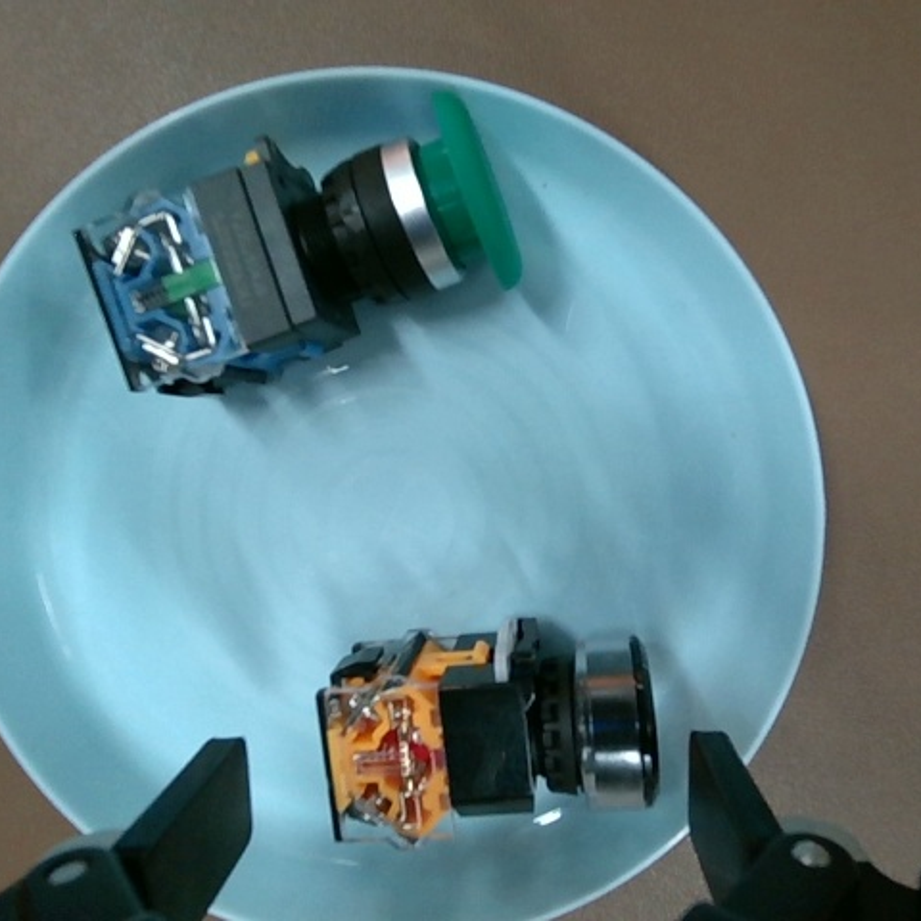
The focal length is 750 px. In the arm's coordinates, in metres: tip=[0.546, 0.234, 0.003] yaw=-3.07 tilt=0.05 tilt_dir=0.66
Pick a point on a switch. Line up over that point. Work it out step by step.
Switch: pixel (486, 741)
Going straight down, the gripper lands at: (473, 749)
Gap right in the image ≈ 0.005 m
Gap up in the image ≈ 0.013 m
Image right, in the arm's axes = (cos(yaw), sin(yaw)) = (cos(-3.07), sin(-3.07)) = (-0.997, -0.072)
Image up, in the arm's axes = (-sin(yaw), cos(yaw)) = (0.072, -0.997)
Move = gap right · image right + gap up · image up = 0.005 · (-0.997, -0.072) + 0.013 · (0.072, -0.997) = (-0.004, -0.013) m
New position = tip + move = (0.546, 0.234) + (-0.004, -0.013) = (0.542, 0.221) m
Distance to move = √((-0.004)² + (-0.013)²) = 0.014 m
Lined up before moving (within 0.02 m)? 0.014 < 0.02, so yes
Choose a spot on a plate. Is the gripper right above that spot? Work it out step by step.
Plate: pixel (532, 478)
Going straight down, the gripper lands at: (473, 749)
Gap right in the image ≈ 0.014 m
Gap up in the image ≈ 0.059 m
Image right, in the arm's axes = (cos(yaw), sin(yaw)) = (cos(-3.07), sin(-3.07)) = (-0.997, -0.072)
Image up, in the arm's axes = (-sin(yaw), cos(yaw)) = (0.072, -0.997)
Move = gap right · image right + gap up · image up = 0.014 · (-0.997, -0.072) + 0.059 · (0.072, -0.997) = (-0.010, -0.060) m
New position = tip + move = (0.546, 0.234) + (-0.010, -0.060) = (0.536, 0.174) m
Distance to move = √((-0.010)² + (-0.060)²) = 0.061 m
Lined up (within 0.02 m)? 0.061 ≥ 0.02, so no
